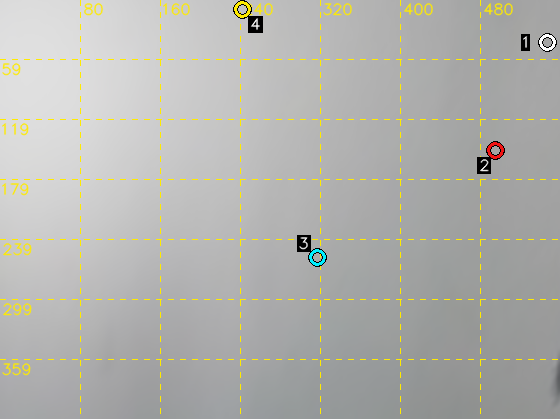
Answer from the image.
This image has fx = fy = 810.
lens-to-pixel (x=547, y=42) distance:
23 cm
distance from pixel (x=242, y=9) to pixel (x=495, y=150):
8 cm
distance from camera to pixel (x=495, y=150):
23 cm
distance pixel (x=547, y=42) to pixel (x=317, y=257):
8 cm
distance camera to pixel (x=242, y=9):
21 cm
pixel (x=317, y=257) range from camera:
23 cm
